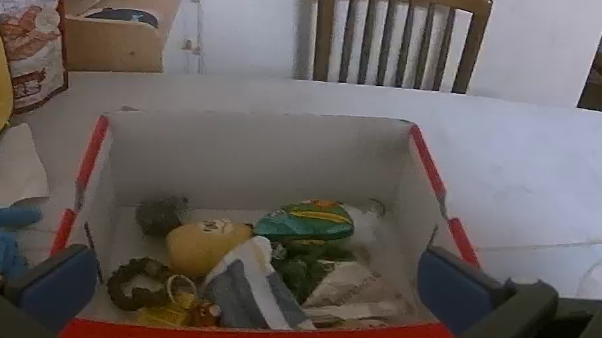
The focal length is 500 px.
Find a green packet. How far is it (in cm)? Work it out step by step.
Position in the image: (312, 219)
Opposite edges: (258, 221), (352, 221)
Apparent span = 352 - 258 = 94 px
Real span ≈ 7.9 cm
Distance = focal length × real span / apparent span = 500 × 7.9 / 94 = 42.0 cm
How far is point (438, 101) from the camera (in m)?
0.69
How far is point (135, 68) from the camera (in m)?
0.72
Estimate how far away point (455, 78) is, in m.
1.28
